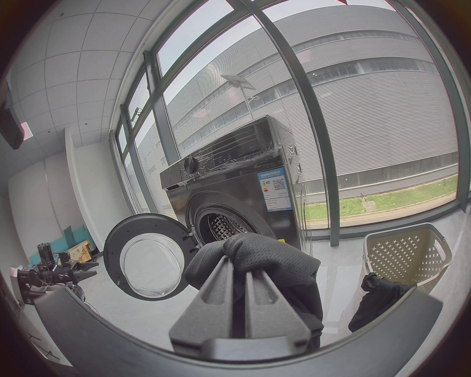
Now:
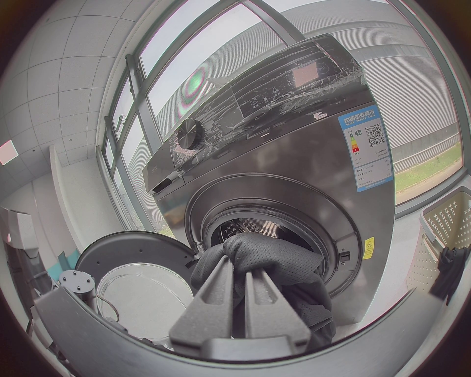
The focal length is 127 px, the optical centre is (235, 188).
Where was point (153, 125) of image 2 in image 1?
[166, 122]
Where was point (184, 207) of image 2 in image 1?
[186, 201]
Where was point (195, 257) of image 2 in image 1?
[189, 234]
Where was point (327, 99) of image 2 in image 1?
[251, 165]
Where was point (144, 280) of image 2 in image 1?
[156, 244]
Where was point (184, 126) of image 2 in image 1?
[187, 160]
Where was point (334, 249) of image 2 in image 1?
hidden
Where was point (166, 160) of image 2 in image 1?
[177, 173]
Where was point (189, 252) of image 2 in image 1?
[186, 230]
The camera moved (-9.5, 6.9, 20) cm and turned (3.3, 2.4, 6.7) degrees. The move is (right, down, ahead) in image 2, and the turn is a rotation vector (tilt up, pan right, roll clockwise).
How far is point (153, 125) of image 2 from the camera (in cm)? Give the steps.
Match in image 1: (166, 122)
Lens distortion: too large to triangulate
Estimated depth ~ 117.5 cm
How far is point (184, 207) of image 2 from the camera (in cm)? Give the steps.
Match in image 1: (186, 201)
Lens distortion: small
With the camera's turn undone = (186, 201) rotated by (-3.3, -2.4, -6.7) degrees = (182, 215)
Shift in y = 215 - 207 = 8 px, too small to triangulate
Estimated depth ~ 32.5 cm
